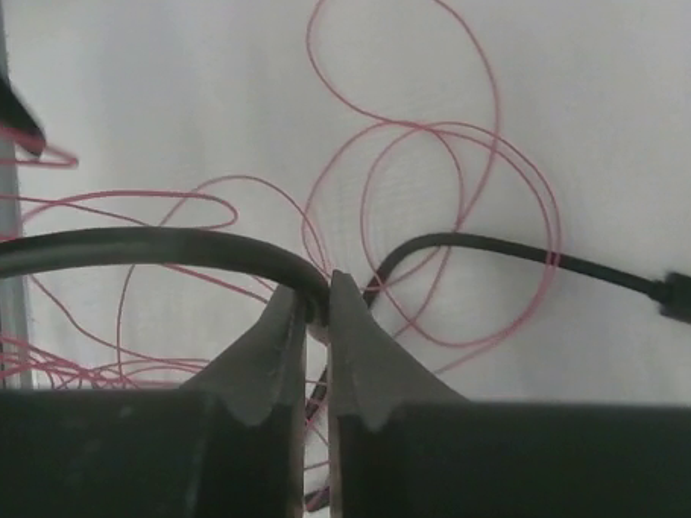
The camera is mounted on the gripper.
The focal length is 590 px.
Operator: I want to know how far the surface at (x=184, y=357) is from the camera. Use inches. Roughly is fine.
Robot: Looks like 12 in.
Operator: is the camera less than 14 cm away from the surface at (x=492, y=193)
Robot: No.
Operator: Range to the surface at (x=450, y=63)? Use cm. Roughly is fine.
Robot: The depth is 30 cm.
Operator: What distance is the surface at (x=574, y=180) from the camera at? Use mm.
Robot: About 279 mm.
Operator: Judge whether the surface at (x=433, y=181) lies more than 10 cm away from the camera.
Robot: Yes.
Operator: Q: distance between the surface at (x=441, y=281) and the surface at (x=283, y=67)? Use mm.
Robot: About 143 mm, straight-line.
